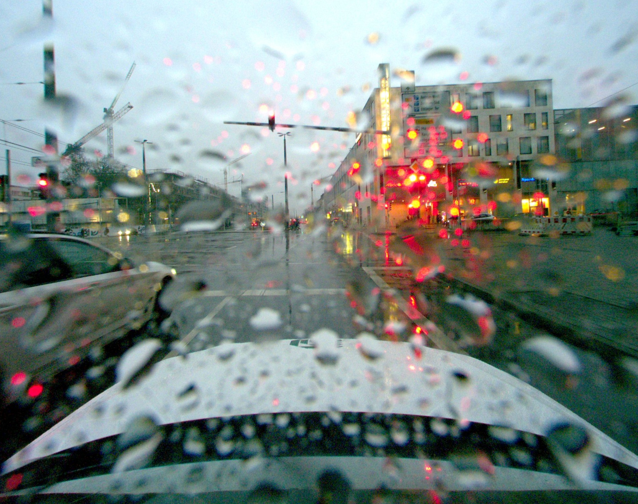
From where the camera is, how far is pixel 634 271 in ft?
23.4

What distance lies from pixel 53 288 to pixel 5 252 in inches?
18.0

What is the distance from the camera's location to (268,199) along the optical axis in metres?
42.1

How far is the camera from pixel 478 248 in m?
13.5

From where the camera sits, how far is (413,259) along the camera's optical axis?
1153cm

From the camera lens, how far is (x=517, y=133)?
39.5ft

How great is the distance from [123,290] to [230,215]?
38.9m

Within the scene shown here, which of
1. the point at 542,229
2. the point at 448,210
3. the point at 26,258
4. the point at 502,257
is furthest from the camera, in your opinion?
the point at 448,210

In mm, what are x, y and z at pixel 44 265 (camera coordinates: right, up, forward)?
(-2476, -113, 2846)

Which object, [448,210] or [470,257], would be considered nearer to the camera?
[470,257]

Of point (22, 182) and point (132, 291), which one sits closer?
point (132, 291)

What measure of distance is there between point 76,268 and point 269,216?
3982cm

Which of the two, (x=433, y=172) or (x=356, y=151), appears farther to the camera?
(x=433, y=172)

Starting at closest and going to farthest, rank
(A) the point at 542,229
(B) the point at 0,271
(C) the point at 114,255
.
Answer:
(B) the point at 0,271
(C) the point at 114,255
(A) the point at 542,229

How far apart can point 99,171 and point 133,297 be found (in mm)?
12665

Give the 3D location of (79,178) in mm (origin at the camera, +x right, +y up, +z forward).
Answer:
(-10327, 3131, 13249)

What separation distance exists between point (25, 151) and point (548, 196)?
25691mm

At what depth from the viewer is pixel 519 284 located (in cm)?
645

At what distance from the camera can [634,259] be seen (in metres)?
8.71

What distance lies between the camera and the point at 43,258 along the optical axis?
2.91 metres

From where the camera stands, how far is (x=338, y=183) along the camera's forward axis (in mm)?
58674

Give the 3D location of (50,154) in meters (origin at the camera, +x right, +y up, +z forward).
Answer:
(-11.06, 3.95, 12.51)

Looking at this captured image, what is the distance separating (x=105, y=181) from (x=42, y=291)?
13573mm
